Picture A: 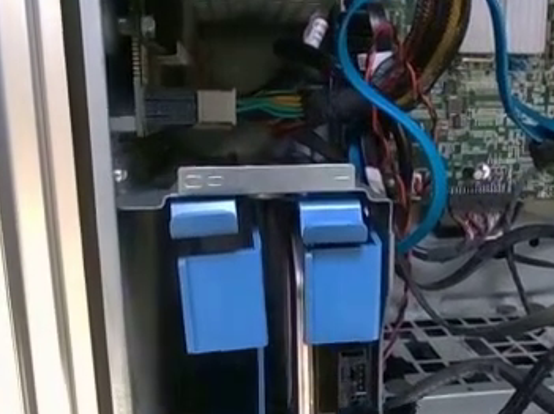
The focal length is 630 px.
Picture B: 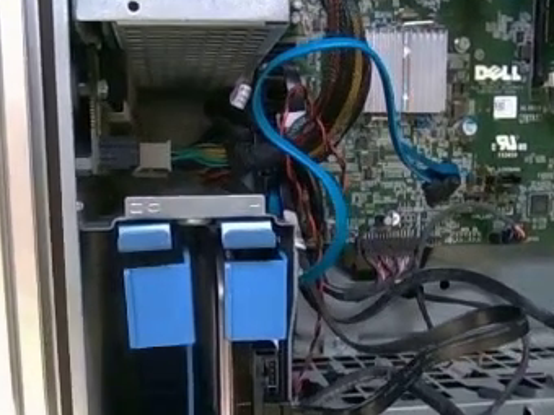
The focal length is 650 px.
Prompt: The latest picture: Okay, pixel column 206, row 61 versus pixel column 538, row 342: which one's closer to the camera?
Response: pixel column 206, row 61

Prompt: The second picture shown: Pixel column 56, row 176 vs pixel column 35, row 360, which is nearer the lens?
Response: pixel column 56, row 176

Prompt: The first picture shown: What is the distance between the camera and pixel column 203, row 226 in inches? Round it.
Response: around 6 inches

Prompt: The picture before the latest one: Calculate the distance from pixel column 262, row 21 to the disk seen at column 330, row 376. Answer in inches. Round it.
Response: around 6 inches

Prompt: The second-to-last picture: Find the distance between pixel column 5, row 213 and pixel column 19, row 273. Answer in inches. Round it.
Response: around 1 inch

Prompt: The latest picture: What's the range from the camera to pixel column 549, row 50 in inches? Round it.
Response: around 14 inches

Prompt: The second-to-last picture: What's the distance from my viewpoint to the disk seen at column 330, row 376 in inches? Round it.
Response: around 7 inches

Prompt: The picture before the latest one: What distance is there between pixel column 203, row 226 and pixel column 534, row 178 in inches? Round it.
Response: around 8 inches

